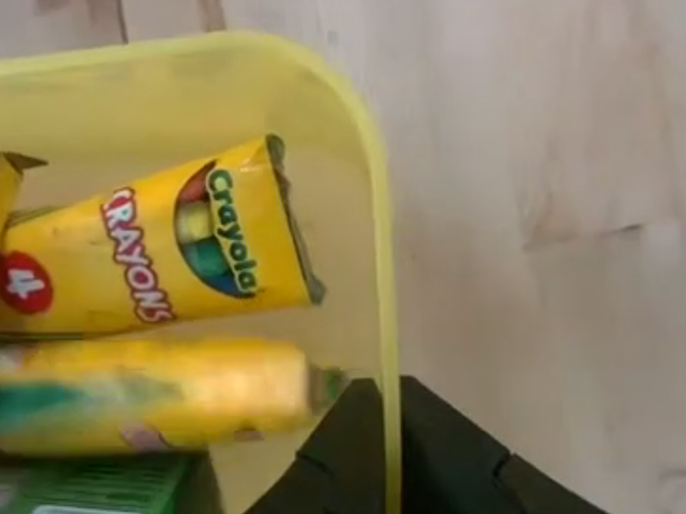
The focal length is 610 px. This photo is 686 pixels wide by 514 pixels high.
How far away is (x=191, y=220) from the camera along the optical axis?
129mm

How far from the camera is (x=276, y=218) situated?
129mm

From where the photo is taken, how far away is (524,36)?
0.193m

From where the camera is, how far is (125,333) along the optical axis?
13.9cm

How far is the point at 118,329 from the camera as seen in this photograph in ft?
0.452

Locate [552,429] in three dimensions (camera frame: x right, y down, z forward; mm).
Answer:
(64, 53, 184)

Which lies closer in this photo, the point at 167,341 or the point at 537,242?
the point at 167,341

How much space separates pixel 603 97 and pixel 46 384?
16.8 cm

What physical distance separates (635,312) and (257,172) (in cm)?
11.8

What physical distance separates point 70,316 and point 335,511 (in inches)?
3.88

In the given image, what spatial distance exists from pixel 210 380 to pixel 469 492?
2.82 inches

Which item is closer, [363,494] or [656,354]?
[363,494]

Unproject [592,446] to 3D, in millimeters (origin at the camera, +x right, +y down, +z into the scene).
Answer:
(74, 57, 180)

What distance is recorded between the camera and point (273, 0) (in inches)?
8.78

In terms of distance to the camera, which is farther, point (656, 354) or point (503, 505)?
point (656, 354)

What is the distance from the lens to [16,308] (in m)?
0.137

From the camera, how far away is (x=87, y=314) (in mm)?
135

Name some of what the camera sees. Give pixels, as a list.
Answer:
- yellow bin (371, 231)
